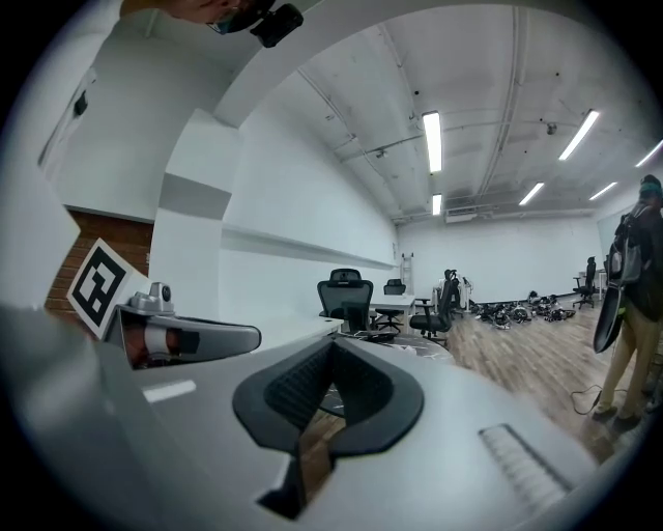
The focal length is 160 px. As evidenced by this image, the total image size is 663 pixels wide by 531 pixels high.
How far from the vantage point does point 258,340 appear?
12.4cm

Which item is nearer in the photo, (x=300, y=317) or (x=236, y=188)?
(x=236, y=188)

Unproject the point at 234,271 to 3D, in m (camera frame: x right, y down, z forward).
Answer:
(-0.777, 0.071, 1.084)

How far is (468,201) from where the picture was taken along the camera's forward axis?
3689 millimetres

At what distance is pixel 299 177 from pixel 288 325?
4.948 feet

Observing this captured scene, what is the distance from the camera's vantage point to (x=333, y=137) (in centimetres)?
194.4

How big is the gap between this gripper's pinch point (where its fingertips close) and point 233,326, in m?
0.08

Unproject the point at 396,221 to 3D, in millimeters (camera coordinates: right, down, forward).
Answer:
(2209, -1462, 5299)

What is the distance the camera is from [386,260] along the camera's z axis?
162.08 inches

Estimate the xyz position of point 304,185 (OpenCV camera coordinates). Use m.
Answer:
(-0.351, -0.875, 1.648)

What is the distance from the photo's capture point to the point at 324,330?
1052 mm

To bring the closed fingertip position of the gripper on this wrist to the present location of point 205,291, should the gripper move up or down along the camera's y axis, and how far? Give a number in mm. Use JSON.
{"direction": "down", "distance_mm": 130}

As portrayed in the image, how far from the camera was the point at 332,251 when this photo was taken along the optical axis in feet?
6.88

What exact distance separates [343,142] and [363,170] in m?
0.91

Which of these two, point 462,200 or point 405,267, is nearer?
point 462,200

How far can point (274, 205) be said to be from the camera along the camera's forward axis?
1.30 metres

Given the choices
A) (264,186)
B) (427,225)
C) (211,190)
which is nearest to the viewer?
(211,190)

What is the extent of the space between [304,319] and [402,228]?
17.895ft

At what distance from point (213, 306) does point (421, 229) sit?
6.01 m

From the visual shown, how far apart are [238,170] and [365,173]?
2.60 meters

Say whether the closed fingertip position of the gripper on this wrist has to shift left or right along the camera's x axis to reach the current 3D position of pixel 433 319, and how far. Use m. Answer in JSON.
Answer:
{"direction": "right", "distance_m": 1.406}

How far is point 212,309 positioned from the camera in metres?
0.81

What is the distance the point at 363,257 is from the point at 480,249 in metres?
4.25

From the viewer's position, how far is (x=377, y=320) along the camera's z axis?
3.53m

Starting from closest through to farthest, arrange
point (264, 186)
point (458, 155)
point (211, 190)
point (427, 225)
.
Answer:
point (211, 190), point (264, 186), point (458, 155), point (427, 225)

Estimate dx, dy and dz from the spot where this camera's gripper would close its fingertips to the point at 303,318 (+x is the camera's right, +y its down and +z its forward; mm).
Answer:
(-275, 450, 1208)

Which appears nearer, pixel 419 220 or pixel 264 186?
pixel 264 186
